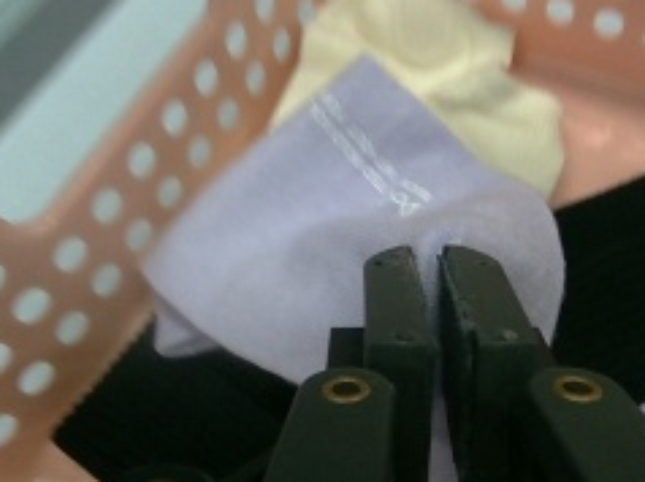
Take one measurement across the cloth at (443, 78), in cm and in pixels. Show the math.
Real size ≈ 8.2 cm
Opposite edges: (303, 42), (560, 109)
Size in the image = √((560 - 303)² + (109 - 42)²) = 266 px
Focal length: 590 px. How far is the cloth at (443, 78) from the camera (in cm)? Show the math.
Depth = focal length · real size / size in the image = 590 · 8.2 / 266 = 18.2 cm
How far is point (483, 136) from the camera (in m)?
0.171
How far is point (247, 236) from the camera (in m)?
0.157
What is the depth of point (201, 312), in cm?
14.3
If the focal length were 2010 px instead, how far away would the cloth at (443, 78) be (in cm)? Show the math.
Depth = focal length · real size / size in the image = 2010 · 8.2 / 266 = 62.0 cm
